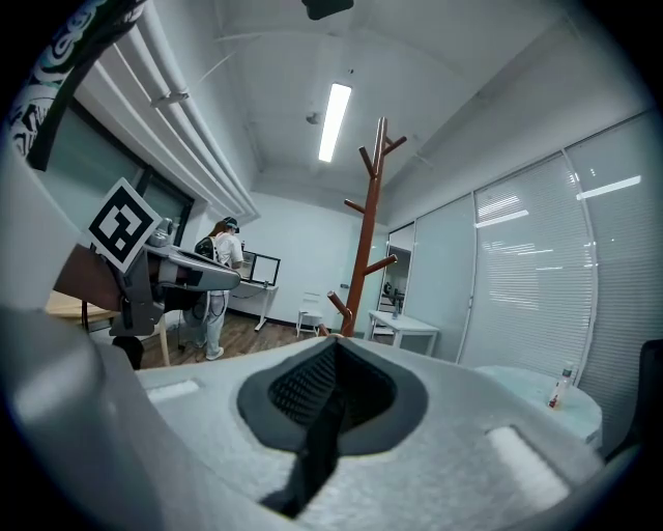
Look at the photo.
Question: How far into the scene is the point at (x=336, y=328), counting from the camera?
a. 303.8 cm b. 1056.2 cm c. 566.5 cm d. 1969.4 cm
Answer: a

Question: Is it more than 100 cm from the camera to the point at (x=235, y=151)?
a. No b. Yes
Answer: b

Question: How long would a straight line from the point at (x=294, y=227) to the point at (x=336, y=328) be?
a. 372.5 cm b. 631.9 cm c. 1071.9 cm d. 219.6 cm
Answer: d

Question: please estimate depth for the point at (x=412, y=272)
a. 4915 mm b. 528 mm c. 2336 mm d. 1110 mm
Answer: c

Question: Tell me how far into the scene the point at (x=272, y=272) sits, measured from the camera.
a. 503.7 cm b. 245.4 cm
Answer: b

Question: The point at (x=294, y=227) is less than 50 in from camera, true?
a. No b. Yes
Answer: a

